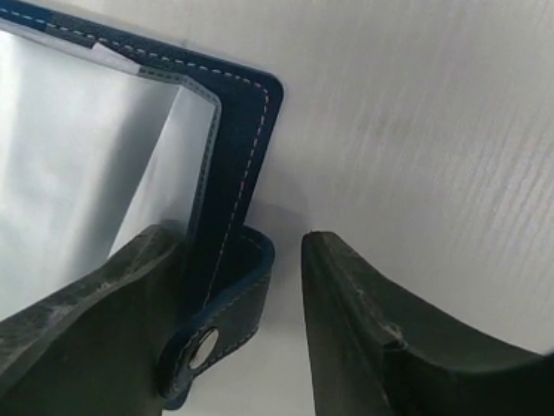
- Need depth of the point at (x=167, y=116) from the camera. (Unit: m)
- 0.143 m.
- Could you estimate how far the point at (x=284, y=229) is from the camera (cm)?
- 16.2 cm.
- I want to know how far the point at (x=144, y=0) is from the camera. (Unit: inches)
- 5.3 in.
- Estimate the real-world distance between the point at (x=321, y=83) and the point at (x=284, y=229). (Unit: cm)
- 4.1 cm.
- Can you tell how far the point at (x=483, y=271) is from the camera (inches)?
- 6.8 in.
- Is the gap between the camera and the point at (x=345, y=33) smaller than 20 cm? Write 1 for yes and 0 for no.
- 1
